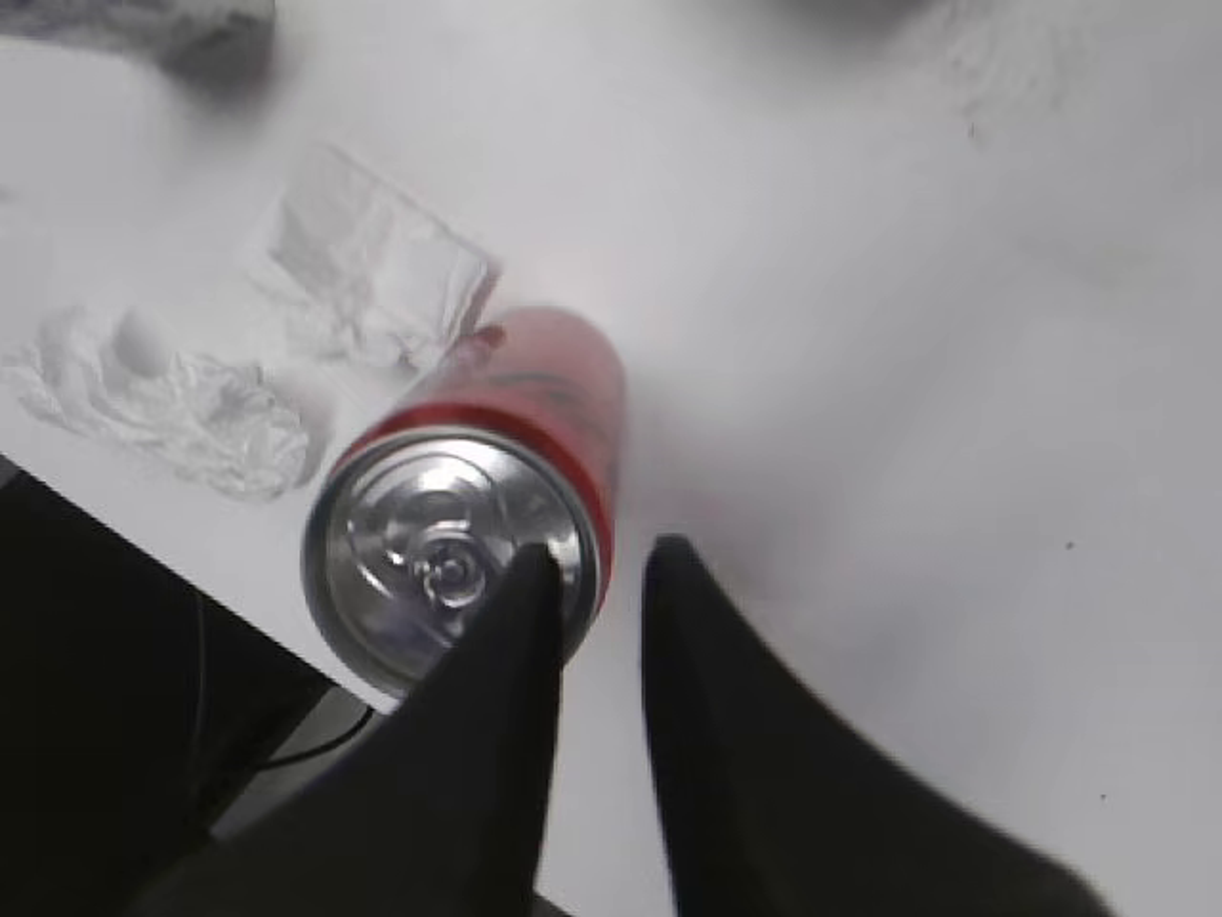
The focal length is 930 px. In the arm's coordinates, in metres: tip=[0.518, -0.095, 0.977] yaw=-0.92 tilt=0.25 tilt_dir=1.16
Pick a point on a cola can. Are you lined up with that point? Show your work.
Cola can: at (493, 463)
Spot straight below the gripper: (665, 381)
Offset right in the image ≈ -0.024 m
Offset up in the image ≈ 0.010 m (as if seen from straight overhead; perspective puts the point's pixel below the landing spot)
Image right, in the arm's axes = (cos(yaw), sin(yaw)) = (cos(-0.92), sin(-0.92)) = (0.606, -0.796)
Image up, in the arm's axes = (-sin(yaw), cos(yaw)) = (0.796, 0.606)
Move = offset right × image right + offset up × image up = -0.024 × (0.606, -0.796) + 0.010 × (0.796, 0.606) = (-0.007, 0.025) m
Goal = tip + move = (0.518, -0.095) + (-0.007, 0.025) = (0.511, -0.070) m
Distance to move = √((-0.007)² + 0.025²) = 0.026 m
Lined up (within 0.02 m)? 0.026 ≥ 0.02, so no
